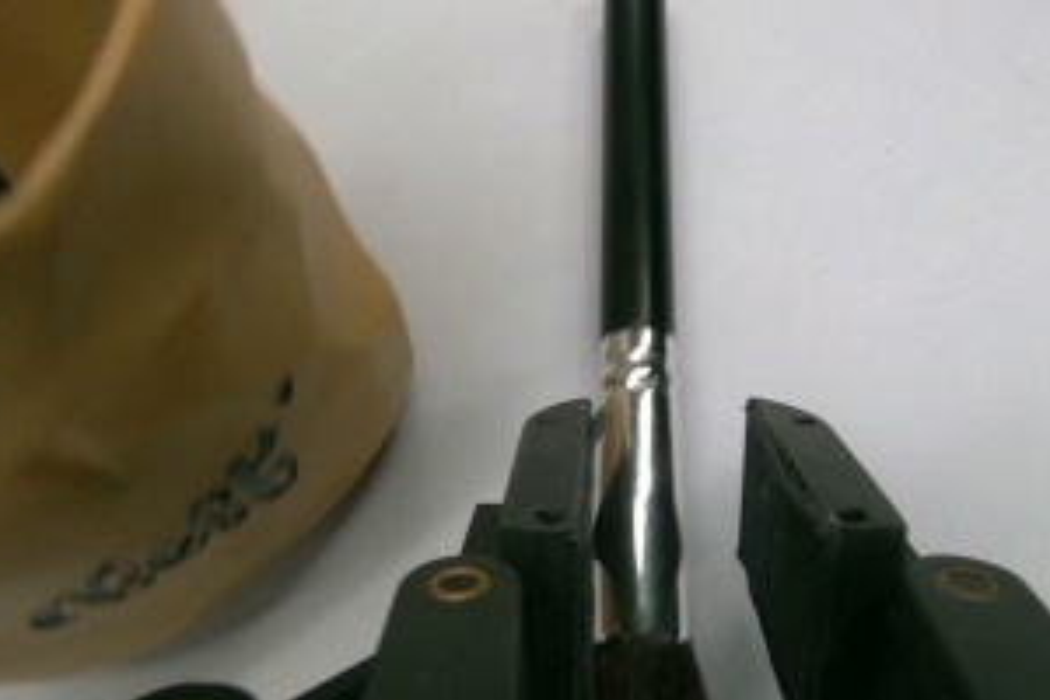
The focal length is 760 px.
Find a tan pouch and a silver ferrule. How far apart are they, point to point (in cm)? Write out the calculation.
Tan pouch: at (131, 351), depth ≈ 6.4 cm
Silver ferrule: at (638, 547), depth ≈ 9.2 cm
Difference across the image ≈ 5.0 cm
Depth difference = 9.2 - 6.4 = 2.8 cm
Total distance = √(difference across the image² + depth difference²) = √(5.0² + 2.8²) = 5.7 cm
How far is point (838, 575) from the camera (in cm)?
7.1
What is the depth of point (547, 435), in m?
0.088
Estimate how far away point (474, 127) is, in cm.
14.2
